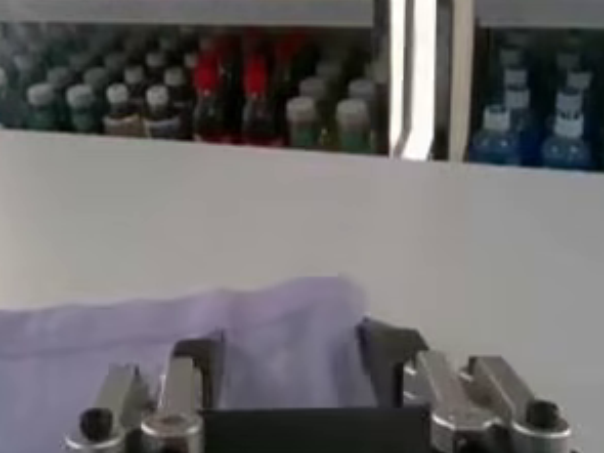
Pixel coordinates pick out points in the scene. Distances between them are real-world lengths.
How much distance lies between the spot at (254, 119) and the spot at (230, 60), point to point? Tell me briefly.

Somewhere around 10.8 cm.

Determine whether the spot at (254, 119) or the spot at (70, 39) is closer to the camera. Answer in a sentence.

That's the spot at (254, 119).

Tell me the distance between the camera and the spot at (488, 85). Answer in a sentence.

It's roughly 80.9 cm from the lens.

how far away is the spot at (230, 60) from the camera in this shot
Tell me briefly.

88.5 cm, roughly.

